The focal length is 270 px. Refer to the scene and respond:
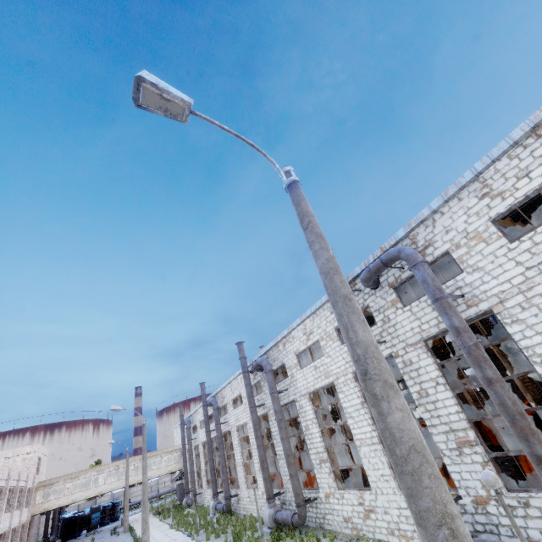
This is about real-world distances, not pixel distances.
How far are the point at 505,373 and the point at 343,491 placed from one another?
59.0 ft

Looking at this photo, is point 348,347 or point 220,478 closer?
point 348,347

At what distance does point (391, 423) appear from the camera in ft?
8.66

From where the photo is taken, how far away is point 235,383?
2775 centimetres

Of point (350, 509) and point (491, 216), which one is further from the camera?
point (350, 509)

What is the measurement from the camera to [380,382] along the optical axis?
9.25 feet

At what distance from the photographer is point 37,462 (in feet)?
125

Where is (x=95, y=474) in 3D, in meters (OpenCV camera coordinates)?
(-25.84, 29.95, 39.84)

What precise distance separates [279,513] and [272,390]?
7615 millimetres

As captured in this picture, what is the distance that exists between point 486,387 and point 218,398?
28.9 metres

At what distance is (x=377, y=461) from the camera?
1283 cm

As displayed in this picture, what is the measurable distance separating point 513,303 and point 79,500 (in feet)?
179

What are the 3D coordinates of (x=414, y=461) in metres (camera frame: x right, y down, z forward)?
(1.30, 1.73, 2.46)

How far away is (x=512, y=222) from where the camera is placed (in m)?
13.7

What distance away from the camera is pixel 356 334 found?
3.10m

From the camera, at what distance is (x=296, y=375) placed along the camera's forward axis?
18.6 meters

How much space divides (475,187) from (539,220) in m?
9.24

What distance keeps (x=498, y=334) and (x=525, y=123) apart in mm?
21145

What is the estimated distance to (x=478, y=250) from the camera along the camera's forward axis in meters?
9.62

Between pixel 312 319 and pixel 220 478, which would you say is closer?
pixel 312 319

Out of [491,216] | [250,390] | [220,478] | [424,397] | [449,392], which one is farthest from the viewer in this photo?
[220,478]

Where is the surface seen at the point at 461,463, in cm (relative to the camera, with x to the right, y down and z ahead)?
(689, 695, 978)

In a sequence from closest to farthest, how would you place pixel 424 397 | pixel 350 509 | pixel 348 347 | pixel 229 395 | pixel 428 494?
pixel 428 494 < pixel 348 347 < pixel 424 397 < pixel 350 509 < pixel 229 395
